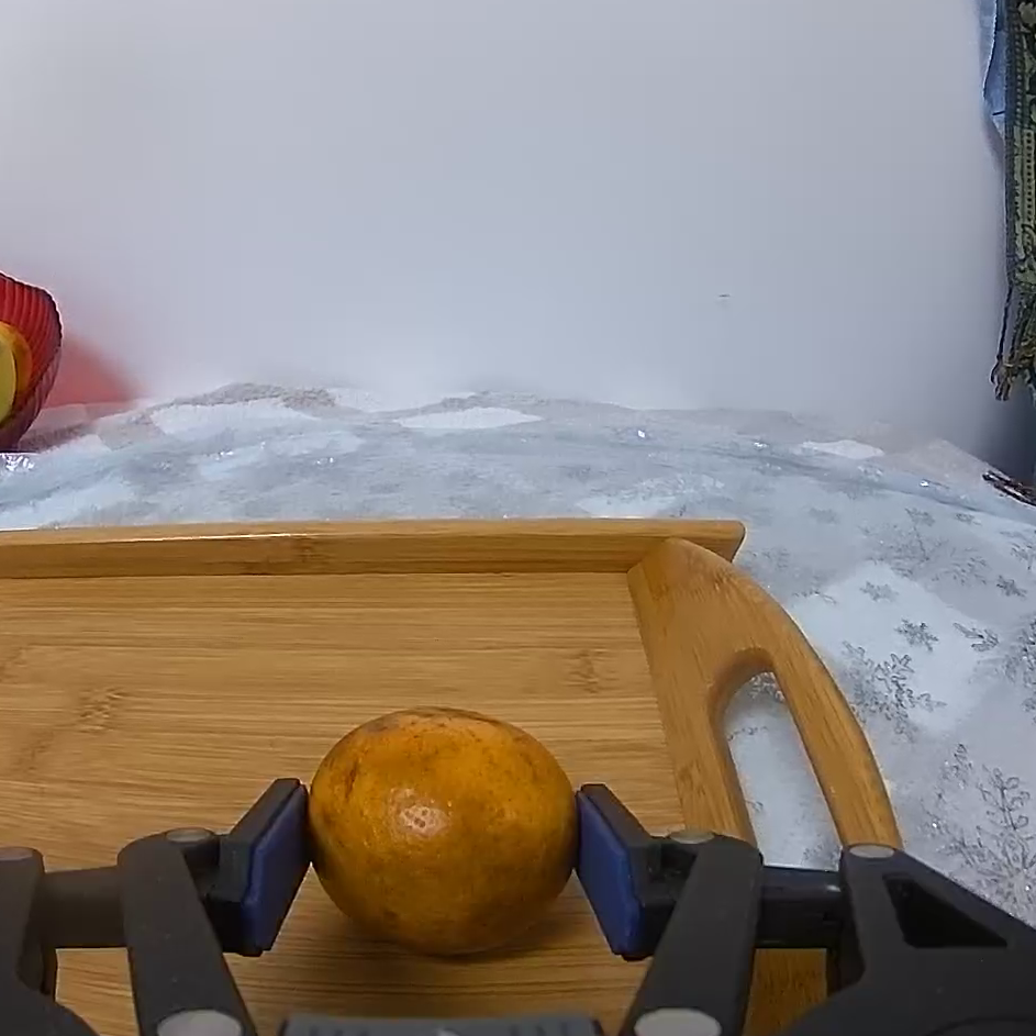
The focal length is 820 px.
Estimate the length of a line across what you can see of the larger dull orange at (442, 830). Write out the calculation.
True size ≈ 4.2 cm
Edge pixels: (442, 709), (442, 954)
Apparent size = 954 - 709 = 245 px
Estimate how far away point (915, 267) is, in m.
0.507
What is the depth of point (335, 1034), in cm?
5.7
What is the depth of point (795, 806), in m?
0.186
